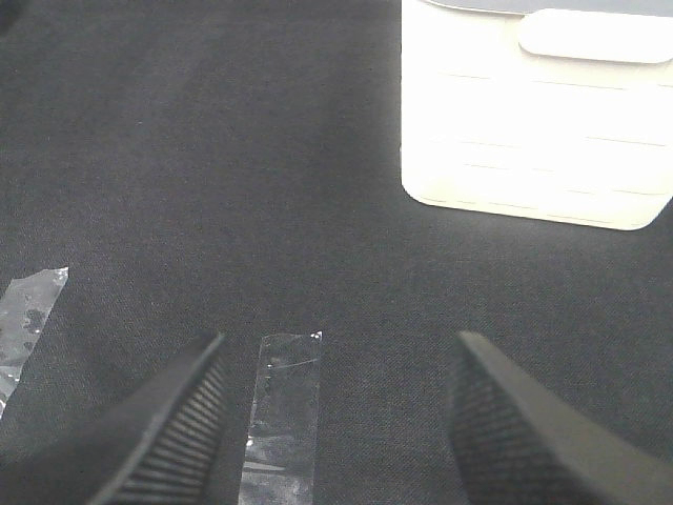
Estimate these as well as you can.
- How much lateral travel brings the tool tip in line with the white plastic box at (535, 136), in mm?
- Around 148 mm right.
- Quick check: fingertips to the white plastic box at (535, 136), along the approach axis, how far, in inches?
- Around 10.8 in to go.
